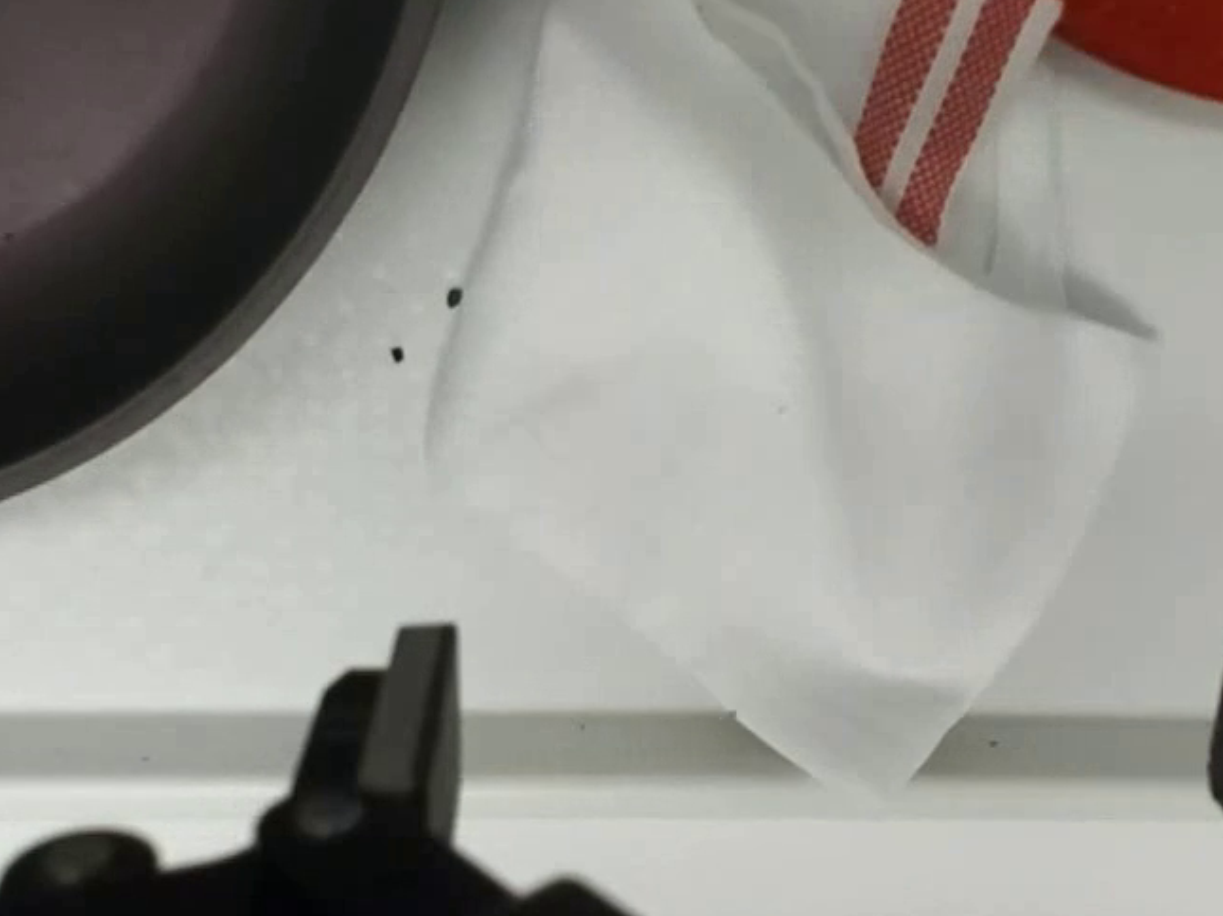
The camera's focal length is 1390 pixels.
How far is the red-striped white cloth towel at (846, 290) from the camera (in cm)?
29.8
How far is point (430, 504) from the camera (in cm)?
34.6
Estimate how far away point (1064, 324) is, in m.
0.296
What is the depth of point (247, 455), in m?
0.340
